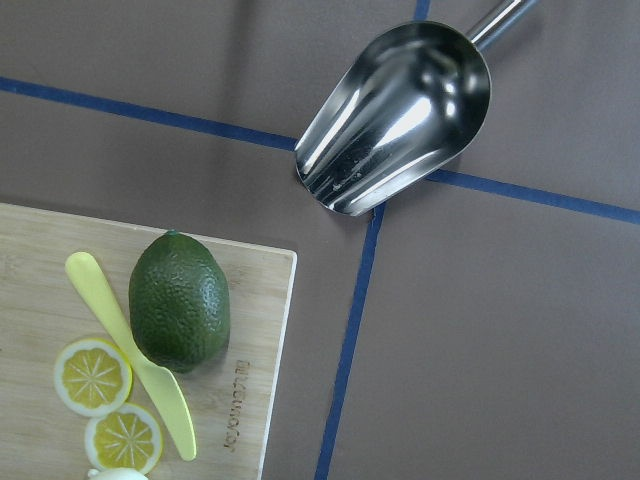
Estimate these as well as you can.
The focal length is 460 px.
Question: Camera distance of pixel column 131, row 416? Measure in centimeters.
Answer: Approximately 34.3cm.

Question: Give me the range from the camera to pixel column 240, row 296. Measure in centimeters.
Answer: 34.5cm from the camera.

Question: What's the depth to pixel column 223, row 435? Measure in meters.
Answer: Close to 0.350m.

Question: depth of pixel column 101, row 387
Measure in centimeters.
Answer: 33.9cm from the camera.

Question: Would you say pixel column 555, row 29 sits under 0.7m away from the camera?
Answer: Yes.

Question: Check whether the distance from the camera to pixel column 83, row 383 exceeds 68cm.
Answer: No.

